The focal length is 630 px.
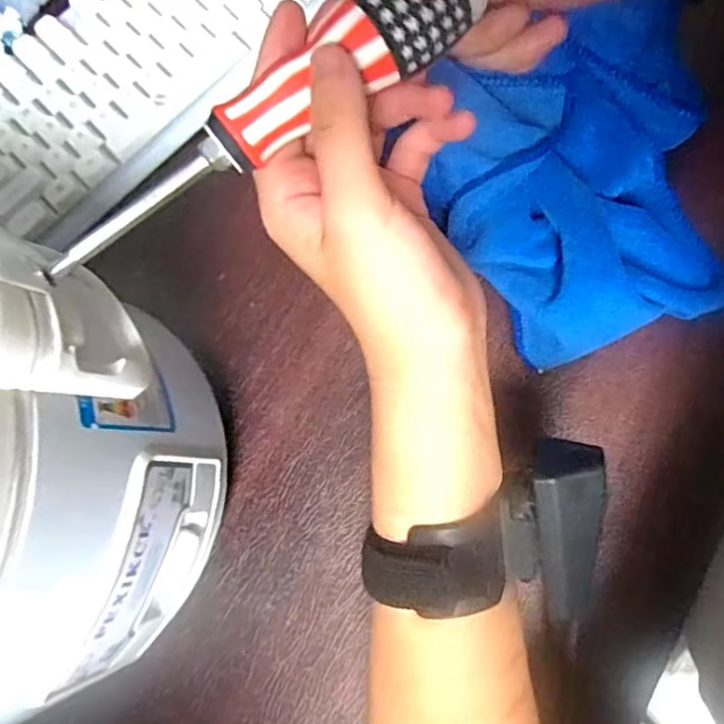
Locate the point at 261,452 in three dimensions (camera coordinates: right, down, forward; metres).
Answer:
(-0.053, 0.050, 0.372)

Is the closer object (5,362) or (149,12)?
(5,362)

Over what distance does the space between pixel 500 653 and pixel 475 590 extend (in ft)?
0.120

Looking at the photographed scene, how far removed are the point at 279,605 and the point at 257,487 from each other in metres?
0.063

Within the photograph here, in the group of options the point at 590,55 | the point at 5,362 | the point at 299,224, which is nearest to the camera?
the point at 5,362

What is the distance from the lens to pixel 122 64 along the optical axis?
415mm

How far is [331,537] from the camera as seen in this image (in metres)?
0.356

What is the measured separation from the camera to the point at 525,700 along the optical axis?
251mm

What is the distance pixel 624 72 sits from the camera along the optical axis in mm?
343

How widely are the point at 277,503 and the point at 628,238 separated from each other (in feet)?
0.797

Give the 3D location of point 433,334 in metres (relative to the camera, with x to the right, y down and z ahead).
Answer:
(0.026, -0.010, 0.218)

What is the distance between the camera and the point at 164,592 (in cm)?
31.5

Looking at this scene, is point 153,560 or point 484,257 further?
point 484,257

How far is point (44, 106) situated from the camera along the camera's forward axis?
41.8 cm

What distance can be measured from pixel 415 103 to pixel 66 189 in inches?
10.30

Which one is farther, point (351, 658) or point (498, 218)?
point (351, 658)

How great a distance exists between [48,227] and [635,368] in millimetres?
358

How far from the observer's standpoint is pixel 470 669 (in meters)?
0.244

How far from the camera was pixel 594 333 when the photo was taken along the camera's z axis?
0.313 m

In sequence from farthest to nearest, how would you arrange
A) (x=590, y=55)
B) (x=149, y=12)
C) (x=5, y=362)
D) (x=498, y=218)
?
(x=149, y=12) > (x=590, y=55) > (x=498, y=218) > (x=5, y=362)

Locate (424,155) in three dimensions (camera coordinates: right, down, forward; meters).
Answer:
(0.027, -0.087, 0.256)

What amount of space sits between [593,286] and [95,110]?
0.324 meters

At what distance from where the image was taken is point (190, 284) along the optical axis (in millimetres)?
394
